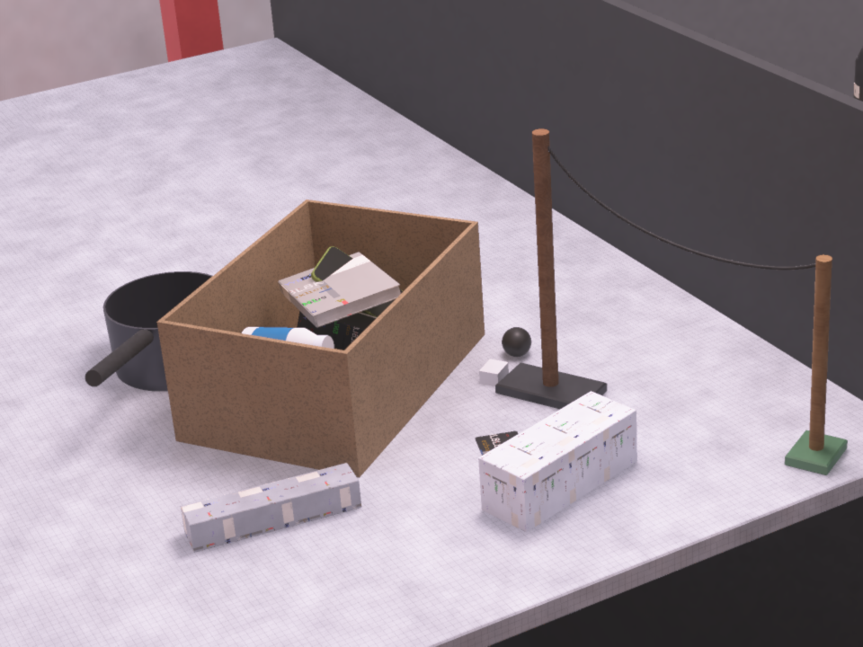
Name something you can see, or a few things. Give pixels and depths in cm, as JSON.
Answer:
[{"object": "box", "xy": [557, 460], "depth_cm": 198.6}, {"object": "book", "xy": [340, 291], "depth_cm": 224.2}]

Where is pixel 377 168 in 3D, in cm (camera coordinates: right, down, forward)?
(-9.1, -26.1, 295.9)

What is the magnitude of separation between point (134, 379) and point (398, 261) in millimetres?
391

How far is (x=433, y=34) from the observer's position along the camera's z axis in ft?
9.733

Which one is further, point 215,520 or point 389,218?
point 389,218

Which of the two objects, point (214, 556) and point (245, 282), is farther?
point (245, 282)

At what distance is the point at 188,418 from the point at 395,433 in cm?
25.8

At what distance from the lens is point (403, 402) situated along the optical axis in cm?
219.4

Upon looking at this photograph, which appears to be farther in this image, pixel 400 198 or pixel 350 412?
pixel 400 198

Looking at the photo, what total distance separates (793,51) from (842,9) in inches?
19.28

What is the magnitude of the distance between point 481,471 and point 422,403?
0.263m

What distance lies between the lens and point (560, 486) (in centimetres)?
200.5

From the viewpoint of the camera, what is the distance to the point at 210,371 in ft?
7.004

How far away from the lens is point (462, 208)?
2788 mm

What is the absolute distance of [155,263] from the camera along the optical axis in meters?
2.684

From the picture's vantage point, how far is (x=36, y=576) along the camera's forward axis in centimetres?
197.4

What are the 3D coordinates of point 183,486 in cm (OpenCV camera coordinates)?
(-29.8, 19.6, 211.9)

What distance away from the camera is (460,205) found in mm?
2801
